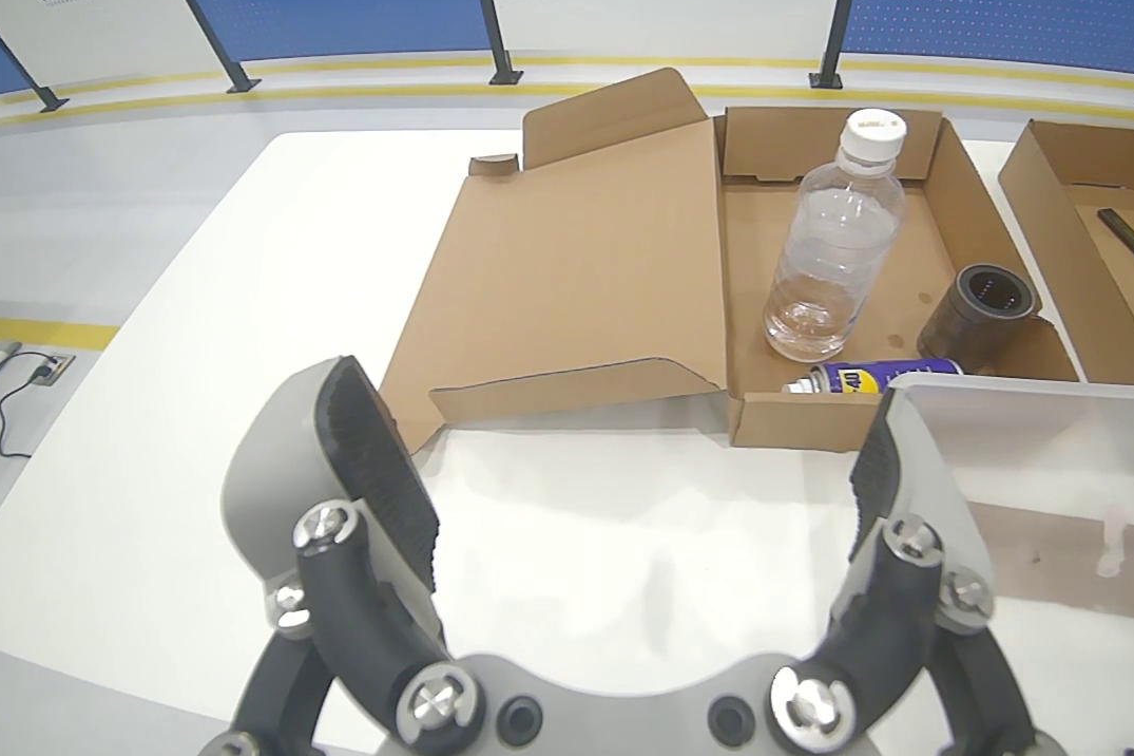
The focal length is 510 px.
### Someone sees this photo reflected in a mirror. Which half, left or right, should they look at to find the upright bottle at pixel (839, 249)?
left

### Which vertical edge of the picture, right or left, is nearest to the black cylinder at pixel (978, 310)?
right

### The black cylinder at pixel (978, 310) would fall on which page of a book spread, left or right, if the image is printed mirrored?
left

### Measured horizontally, which side edge of the photo is a longer distance from the upright bottle at pixel (839, 249): right or left?
left

